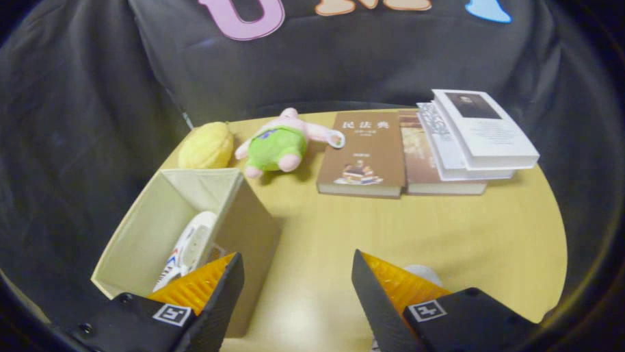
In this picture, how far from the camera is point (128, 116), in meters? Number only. 0.624
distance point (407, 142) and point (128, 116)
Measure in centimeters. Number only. 94.9
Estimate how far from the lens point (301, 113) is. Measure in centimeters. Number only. 82.6
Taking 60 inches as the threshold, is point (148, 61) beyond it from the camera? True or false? False
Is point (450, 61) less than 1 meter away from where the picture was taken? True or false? True
